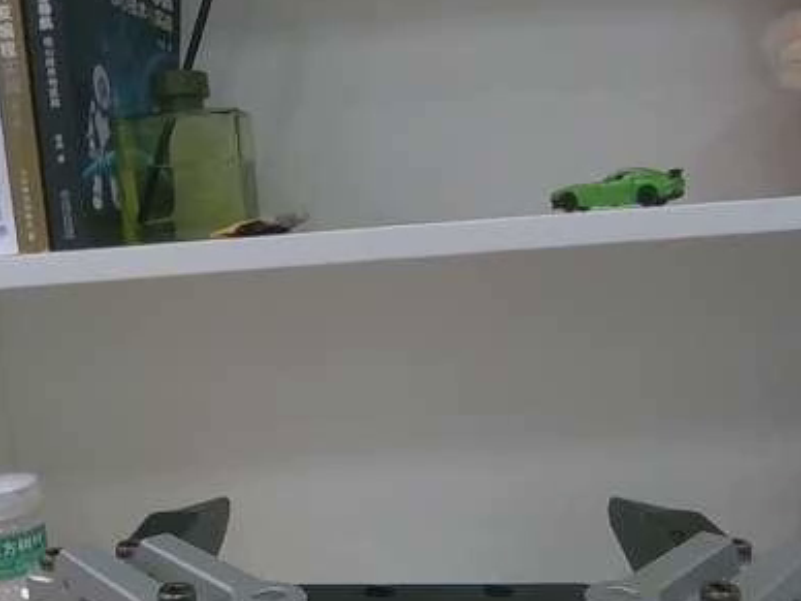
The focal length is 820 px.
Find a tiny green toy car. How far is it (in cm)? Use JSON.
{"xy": [618, 191], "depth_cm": 49.8}
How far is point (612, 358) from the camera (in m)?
0.702
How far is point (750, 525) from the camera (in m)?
0.718
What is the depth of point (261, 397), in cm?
71.3
